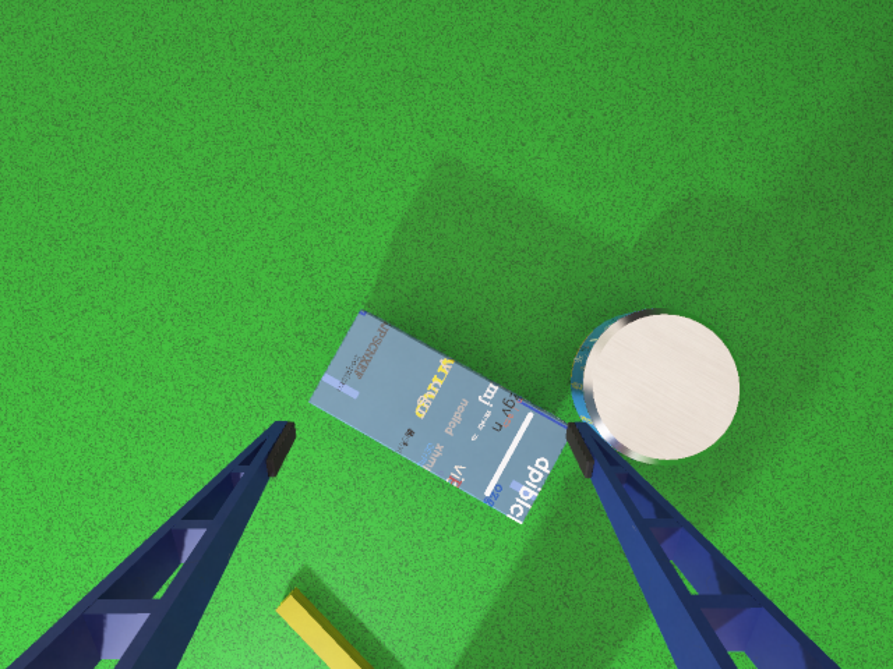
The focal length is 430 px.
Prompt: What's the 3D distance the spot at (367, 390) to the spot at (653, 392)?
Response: About 15.1 centimetres.

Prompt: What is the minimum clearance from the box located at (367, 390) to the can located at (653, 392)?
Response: About 1.2 centimetres.

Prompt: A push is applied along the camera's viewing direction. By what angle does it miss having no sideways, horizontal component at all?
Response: About 3 deg.

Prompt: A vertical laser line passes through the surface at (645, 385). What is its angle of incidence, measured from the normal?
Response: About 0 deg.

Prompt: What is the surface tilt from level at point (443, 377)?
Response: About 0 deg.

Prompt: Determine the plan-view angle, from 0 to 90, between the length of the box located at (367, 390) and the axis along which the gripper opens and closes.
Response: About 29 deg.

